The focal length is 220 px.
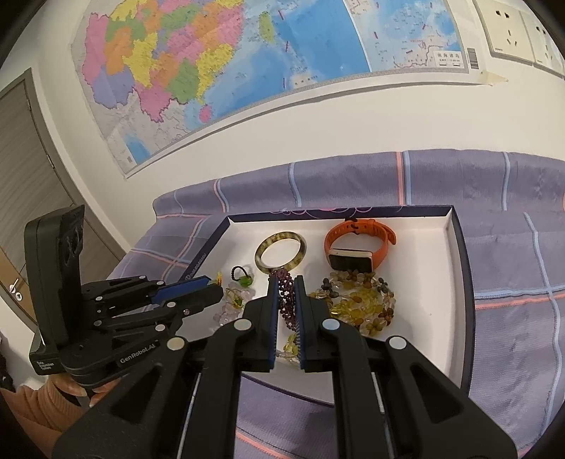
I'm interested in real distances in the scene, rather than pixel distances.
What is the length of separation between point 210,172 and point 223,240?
200mm

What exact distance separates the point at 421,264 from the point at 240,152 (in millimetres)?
334

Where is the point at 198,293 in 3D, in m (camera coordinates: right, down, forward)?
(-0.070, 0.053, 0.161)

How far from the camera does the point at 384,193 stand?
0.283 metres

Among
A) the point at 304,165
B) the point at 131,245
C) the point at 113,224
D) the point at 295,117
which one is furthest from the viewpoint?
the point at 131,245

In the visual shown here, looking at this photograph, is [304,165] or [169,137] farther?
[169,137]

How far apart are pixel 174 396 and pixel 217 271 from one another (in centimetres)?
24.2

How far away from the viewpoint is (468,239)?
6.48 inches

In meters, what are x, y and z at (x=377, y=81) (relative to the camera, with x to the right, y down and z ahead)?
(0.115, -0.182, 0.206)

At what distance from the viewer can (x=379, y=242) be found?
0.694 ft

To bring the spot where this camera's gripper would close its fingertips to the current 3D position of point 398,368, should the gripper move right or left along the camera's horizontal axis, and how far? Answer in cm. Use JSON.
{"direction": "right", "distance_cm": 3.5}

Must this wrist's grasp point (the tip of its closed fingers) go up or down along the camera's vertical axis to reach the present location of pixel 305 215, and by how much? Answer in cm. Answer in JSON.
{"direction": "up", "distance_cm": 5.1}

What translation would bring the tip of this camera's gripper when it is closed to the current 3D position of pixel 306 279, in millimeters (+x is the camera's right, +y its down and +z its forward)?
(21, 16, 88)

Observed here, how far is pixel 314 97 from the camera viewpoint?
254 mm

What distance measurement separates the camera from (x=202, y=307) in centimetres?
15.8

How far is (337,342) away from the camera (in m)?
0.069

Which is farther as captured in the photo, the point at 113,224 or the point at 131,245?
the point at 131,245

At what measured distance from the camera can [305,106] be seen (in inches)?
10.63

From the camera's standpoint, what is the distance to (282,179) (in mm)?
346

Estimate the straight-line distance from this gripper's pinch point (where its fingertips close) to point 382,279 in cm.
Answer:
9.5

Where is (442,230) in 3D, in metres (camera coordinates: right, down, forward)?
(0.169, 0.003, 0.187)

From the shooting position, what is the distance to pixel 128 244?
1.241 metres

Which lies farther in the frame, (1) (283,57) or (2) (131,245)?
(2) (131,245)

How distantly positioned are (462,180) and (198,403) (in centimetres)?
33.2

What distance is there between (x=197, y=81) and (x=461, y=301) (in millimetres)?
454

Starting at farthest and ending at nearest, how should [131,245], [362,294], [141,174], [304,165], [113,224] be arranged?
[131,245]
[113,224]
[141,174]
[304,165]
[362,294]

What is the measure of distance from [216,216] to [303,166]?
183 millimetres
